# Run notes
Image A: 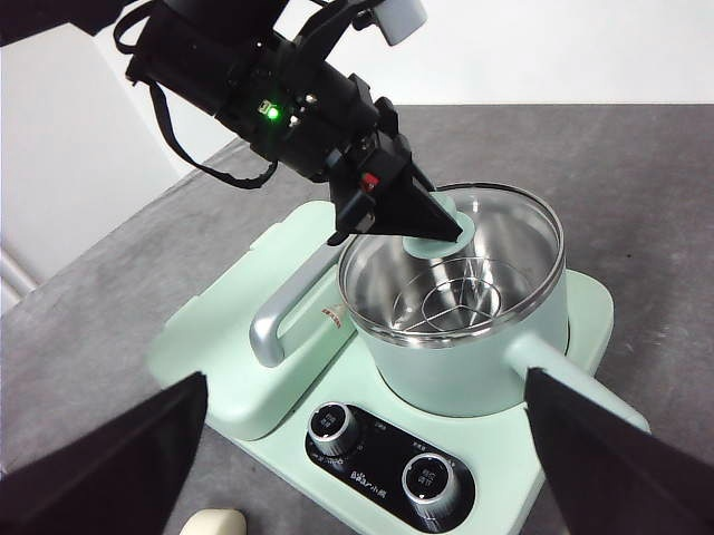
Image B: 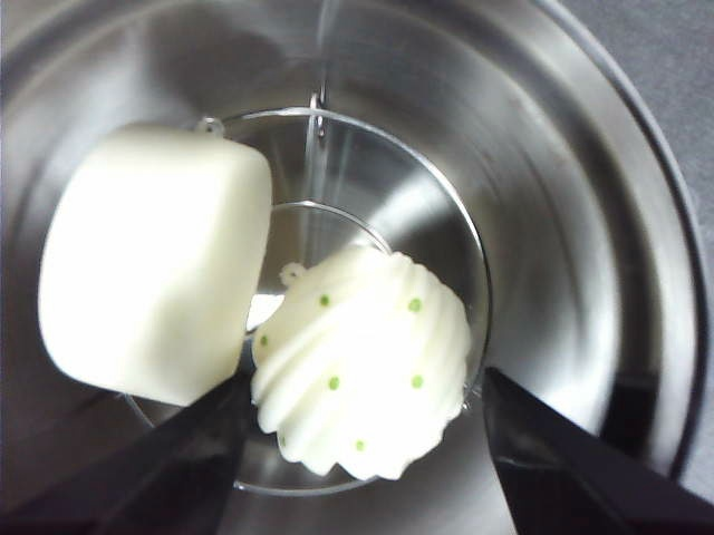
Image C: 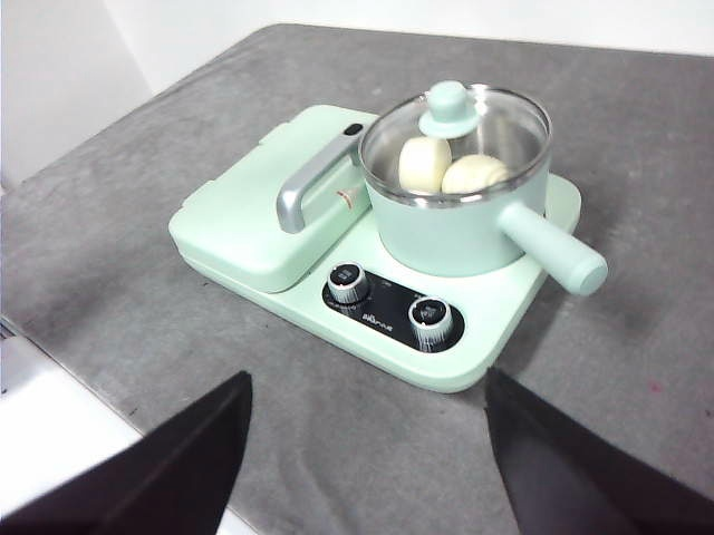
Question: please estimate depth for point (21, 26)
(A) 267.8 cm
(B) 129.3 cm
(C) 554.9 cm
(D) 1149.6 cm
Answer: B

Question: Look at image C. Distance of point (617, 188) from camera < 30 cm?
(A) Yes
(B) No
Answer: B

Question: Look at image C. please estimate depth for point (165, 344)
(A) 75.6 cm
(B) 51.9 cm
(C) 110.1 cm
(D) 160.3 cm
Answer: B

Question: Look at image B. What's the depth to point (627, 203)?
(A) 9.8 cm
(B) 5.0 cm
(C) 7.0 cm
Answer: A

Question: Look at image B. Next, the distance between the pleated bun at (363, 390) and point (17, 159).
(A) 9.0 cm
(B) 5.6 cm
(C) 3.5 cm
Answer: A

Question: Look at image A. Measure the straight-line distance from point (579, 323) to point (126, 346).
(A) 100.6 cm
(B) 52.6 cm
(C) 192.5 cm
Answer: B

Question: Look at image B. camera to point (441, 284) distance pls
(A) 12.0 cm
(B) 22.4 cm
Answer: A

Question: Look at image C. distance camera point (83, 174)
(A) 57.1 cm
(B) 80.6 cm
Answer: B

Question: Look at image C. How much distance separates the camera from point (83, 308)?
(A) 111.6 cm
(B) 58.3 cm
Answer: B

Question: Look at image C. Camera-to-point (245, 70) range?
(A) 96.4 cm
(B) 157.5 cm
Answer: A

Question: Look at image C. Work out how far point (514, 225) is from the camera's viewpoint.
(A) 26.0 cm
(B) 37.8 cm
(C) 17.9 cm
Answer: B

